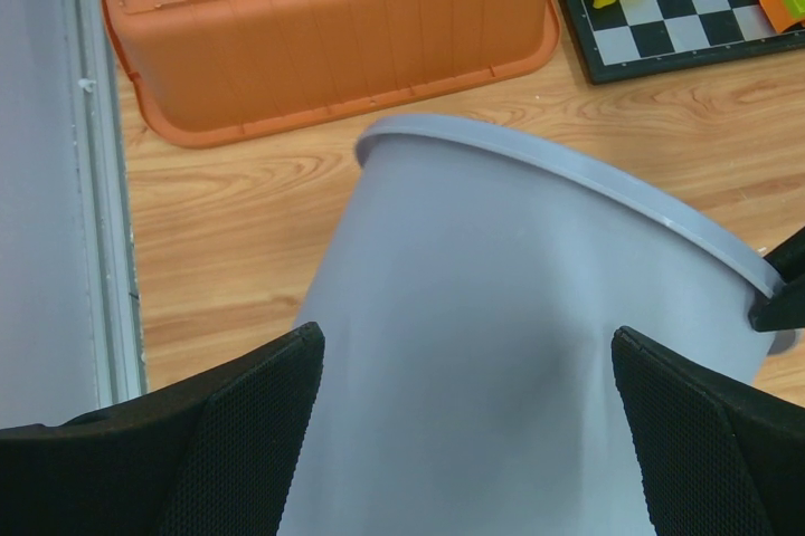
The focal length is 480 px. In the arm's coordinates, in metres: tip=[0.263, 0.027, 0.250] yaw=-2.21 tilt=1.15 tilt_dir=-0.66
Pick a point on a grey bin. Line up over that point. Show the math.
Grey bin: at (510, 250)
Spot straight below the gripper: (463, 338)
Gap right in the picture ≈ 0.016 m
Gap up in the picture ≈ 0.029 m
Picture right, in the arm's axes = (cos(yaw), sin(yaw)) = (cos(-2.21), sin(-2.21)) = (-0.597, -0.803)
Picture up, in the arm's axes = (-sin(yaw), cos(yaw)) = (0.803, -0.597)
Move = gap right × picture right + gap up × picture up = 0.016 × (-0.597, -0.803) + 0.029 × (0.803, -0.597) = (0.014, -0.030) m
Goal = tip + move = (0.263, 0.027) + (0.014, -0.030) = (0.277, -0.003) m
Length of the move = √(0.014² + (-0.030)²) = 0.033 m
Lined up before the move (within 0.02 m)? 0.033 ≥ 0.02, so no
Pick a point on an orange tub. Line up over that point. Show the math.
Orange tub: at (247, 69)
Spot straight below the gripper: (463, 338)
Gap right in the picture ≈ -0.164 m
Gap up in the picture ≈ 0.222 m
Picture right, in the arm's axes = (cos(yaw), sin(yaw)) = (cos(-2.21), sin(-2.21)) = (-0.597, -0.803)
Picture up, in the arm's axes = (-sin(yaw), cos(yaw)) = (0.803, -0.597)
Move = gap right × picture right + gap up × picture up = -0.164 × (-0.597, -0.803) + 0.222 × (0.803, -0.597) = (0.276, -0.001) m
Goal = tip + move = (0.263, 0.027) + (0.276, -0.001) = (0.539, 0.026) m
Length of the move = √(0.276² + (-0.001)²) = 0.276 m
Lined up before the move (within 0.02 m)? 0.276 ≥ 0.02, so no
